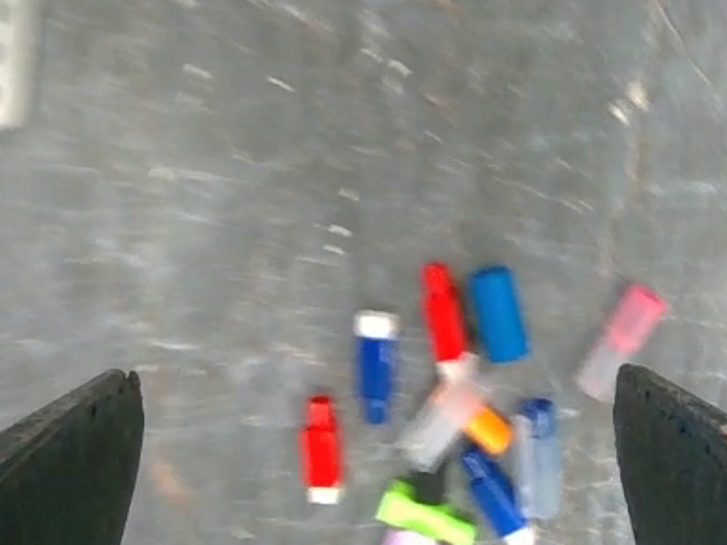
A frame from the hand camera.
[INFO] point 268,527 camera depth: 33.0 cm
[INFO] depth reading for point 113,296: 32.6 cm
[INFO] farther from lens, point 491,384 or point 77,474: Point 491,384
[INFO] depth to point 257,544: 33.3 cm
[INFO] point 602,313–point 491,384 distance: 4.7 cm
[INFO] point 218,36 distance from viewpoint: 29.0 cm
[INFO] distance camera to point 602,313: 27.4 cm
